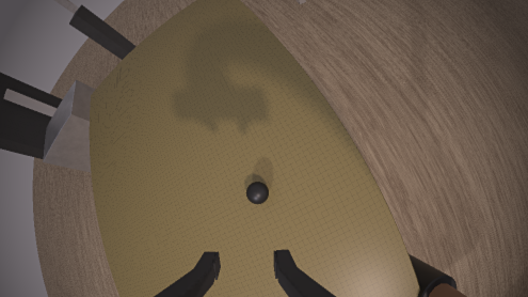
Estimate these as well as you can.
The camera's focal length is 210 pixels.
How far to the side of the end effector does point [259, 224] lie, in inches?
Right: 0.5in
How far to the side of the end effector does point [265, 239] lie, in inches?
Right: 0.9in
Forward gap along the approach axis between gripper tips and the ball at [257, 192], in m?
0.241m
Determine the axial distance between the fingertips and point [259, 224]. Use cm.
26.3cm
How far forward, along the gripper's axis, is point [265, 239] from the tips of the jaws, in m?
0.251m
